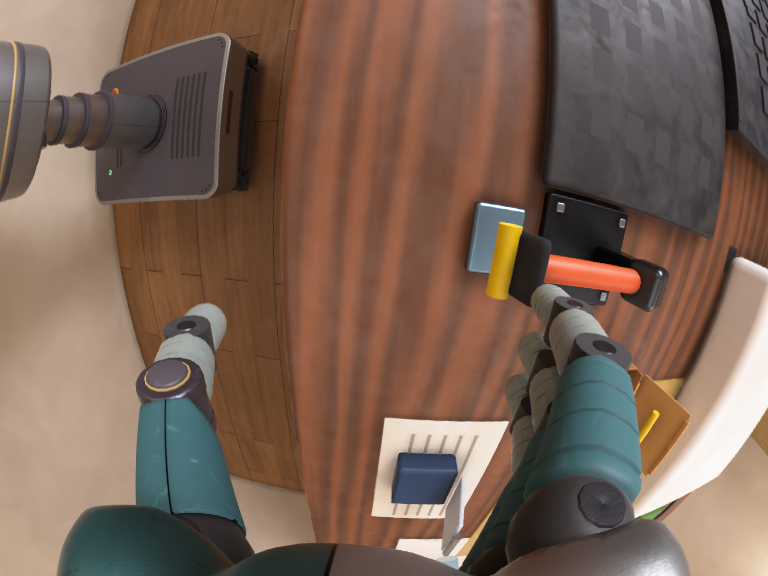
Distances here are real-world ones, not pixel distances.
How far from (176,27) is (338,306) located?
1484mm

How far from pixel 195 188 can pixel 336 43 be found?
0.727 metres

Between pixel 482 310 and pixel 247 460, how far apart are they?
1944 millimetres

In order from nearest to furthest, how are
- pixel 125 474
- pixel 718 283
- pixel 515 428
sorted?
pixel 515 428 < pixel 718 283 < pixel 125 474

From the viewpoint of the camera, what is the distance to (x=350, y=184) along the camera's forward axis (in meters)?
0.319

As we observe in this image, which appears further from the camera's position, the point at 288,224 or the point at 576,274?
the point at 288,224

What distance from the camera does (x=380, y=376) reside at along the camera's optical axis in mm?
407

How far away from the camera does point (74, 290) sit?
2.852ft

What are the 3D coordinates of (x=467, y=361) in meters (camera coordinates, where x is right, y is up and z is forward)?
(0.112, -0.099, 0.394)

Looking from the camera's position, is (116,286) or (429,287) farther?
(116,286)

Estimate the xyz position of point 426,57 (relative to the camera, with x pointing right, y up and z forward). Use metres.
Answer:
(0.046, 0.248, 0.263)

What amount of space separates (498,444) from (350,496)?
0.320 meters

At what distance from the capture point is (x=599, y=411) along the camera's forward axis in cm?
6.5

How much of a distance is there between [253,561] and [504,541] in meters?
0.076

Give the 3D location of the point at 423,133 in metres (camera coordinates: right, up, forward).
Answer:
(0.042, 0.164, 0.295)

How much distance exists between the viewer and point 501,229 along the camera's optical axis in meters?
0.223

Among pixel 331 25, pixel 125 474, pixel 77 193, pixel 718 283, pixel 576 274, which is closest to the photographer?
pixel 576 274

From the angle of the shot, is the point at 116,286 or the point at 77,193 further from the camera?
the point at 116,286

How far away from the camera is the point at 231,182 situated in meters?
0.846

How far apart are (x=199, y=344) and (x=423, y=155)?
0.275 meters

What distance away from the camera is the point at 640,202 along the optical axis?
27.6 centimetres

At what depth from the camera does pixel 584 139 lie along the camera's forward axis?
0.258m

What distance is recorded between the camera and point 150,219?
3.557 ft
